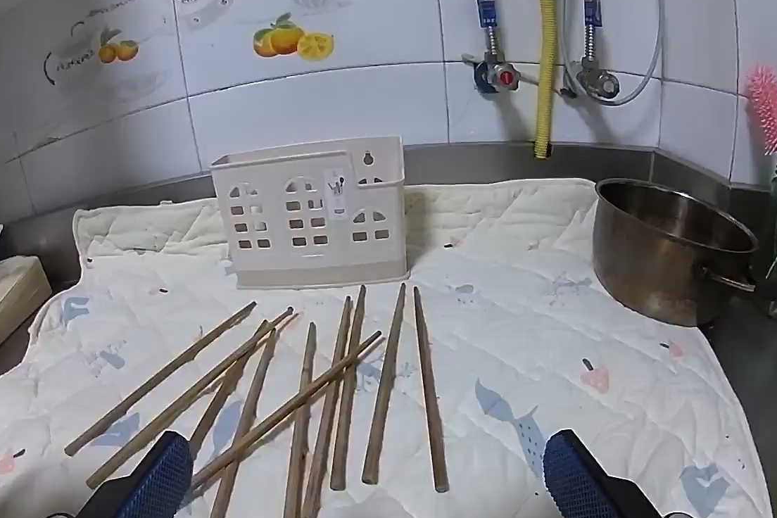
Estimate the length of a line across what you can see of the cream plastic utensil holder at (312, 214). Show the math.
Physical size ≈ 18.8 cm
Edges: (223, 223), (403, 206)
Apparent size = √((403 - 223)² + (223 - 206)²) = 181 px
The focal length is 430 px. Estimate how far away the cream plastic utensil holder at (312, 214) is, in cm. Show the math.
Depth = focal length × physical size / apparent size = 430 × 18.8 / 181 = 44.7 cm
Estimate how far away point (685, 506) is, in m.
0.19
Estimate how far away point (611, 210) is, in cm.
34.5
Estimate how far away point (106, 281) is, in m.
0.52
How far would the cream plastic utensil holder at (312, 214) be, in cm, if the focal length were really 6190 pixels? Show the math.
Depth = focal length × physical size / apparent size = 6190 × 18.8 / 181 = 642.9 cm
